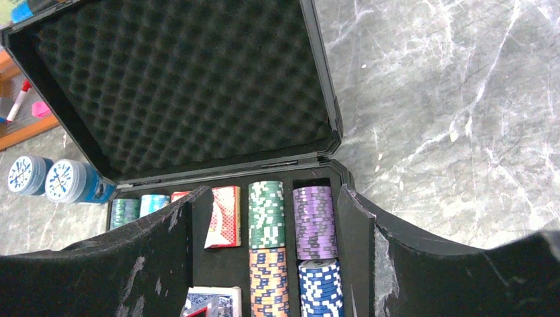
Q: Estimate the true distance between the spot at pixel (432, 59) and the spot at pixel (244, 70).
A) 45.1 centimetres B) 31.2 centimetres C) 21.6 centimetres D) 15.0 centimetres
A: C
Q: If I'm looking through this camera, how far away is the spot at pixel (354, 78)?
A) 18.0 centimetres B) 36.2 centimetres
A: B
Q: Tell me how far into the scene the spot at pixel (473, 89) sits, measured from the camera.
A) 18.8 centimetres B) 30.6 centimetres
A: B
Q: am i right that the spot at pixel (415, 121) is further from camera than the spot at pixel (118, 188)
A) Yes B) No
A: B
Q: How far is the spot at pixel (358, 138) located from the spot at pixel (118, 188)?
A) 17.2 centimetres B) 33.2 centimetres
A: B
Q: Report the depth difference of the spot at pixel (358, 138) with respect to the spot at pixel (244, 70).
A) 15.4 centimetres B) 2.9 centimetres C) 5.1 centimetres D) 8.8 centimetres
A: C
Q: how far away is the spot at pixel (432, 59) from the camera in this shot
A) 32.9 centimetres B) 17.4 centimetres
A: A
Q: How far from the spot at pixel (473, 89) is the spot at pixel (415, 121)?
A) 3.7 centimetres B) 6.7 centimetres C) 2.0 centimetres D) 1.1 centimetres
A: B
